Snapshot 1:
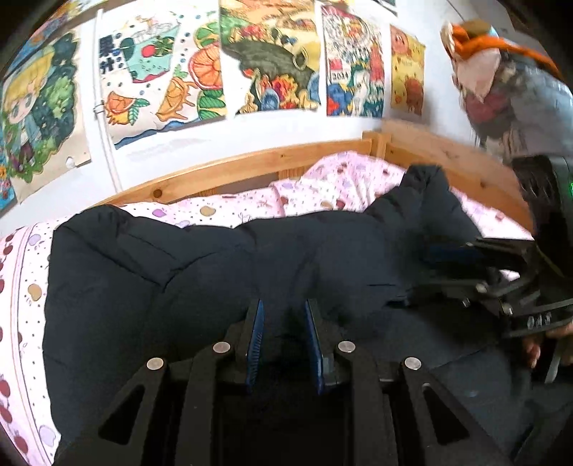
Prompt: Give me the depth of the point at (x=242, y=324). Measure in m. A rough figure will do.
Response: 0.09 meters

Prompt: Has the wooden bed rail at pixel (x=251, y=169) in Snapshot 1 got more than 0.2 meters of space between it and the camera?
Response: yes

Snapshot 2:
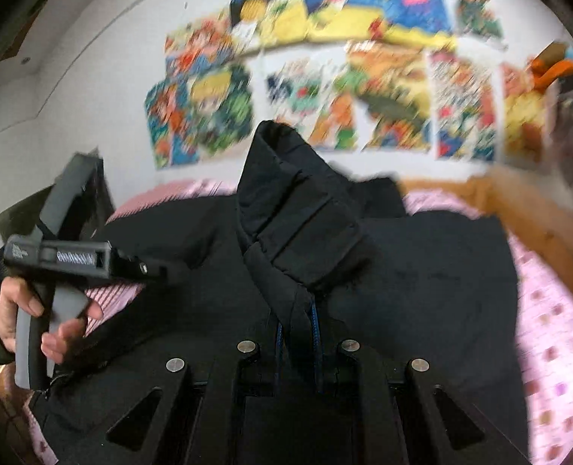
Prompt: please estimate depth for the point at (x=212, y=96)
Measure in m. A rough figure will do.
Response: 0.70 meters

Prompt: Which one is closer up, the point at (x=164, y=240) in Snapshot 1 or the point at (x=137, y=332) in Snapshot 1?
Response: the point at (x=137, y=332) in Snapshot 1

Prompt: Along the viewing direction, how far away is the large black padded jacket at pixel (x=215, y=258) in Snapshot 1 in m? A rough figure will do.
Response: 0.15 meters

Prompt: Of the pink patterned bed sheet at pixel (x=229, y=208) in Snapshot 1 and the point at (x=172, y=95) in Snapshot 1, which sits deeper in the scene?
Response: the point at (x=172, y=95) in Snapshot 1

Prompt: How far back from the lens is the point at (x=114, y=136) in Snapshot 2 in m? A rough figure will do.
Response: 0.88 meters

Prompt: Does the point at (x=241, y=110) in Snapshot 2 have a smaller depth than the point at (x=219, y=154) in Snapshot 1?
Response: no

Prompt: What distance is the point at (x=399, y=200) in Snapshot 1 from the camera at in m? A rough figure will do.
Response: 0.23 meters

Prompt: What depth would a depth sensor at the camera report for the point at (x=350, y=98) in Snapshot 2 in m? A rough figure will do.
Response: 0.62 meters

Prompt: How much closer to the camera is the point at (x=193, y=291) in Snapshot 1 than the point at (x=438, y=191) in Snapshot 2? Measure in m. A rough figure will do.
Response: 0.38 meters

